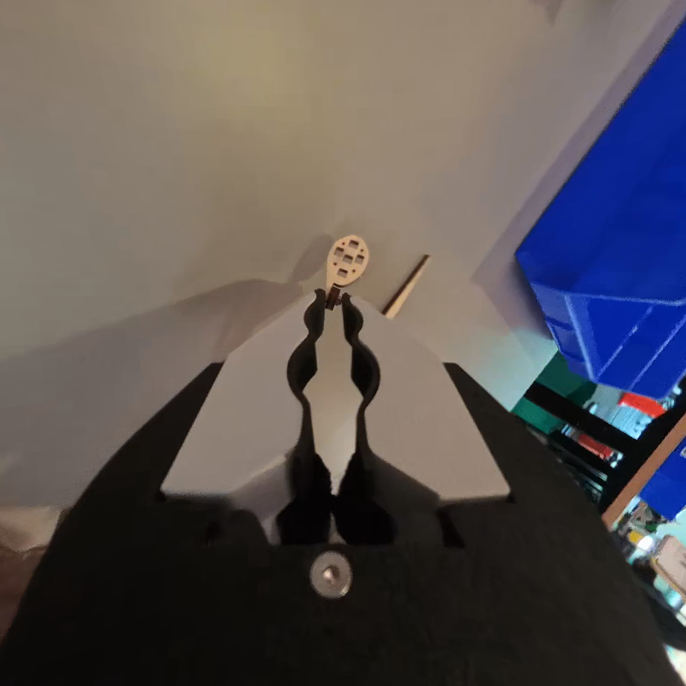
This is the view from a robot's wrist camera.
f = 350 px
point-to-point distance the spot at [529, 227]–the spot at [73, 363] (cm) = 29
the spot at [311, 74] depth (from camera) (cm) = 12
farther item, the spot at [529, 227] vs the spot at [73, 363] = spot at [529, 227]
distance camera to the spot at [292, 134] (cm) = 13
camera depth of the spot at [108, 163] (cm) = 10
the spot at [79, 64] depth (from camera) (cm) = 9
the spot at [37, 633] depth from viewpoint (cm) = 5
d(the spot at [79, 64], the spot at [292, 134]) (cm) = 7
